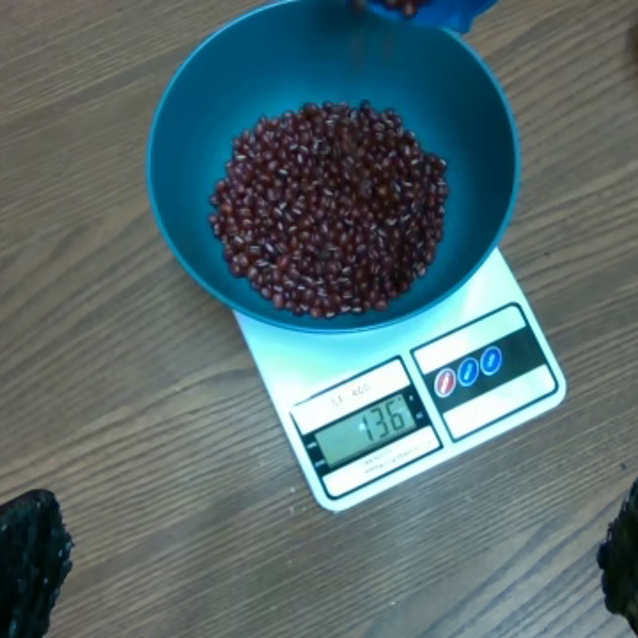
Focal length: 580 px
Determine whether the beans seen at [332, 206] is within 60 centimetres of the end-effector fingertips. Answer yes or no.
yes
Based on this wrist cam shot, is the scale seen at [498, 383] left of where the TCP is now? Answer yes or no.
no
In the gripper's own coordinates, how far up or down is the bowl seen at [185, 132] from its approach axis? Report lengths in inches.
up by 1.2 inches
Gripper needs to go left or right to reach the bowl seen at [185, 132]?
left
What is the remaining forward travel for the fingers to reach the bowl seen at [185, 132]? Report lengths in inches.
around 8.9 inches
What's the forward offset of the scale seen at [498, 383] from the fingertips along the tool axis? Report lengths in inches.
around 8.0 inches
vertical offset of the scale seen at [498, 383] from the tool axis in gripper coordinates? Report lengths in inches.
down by 4.0 inches
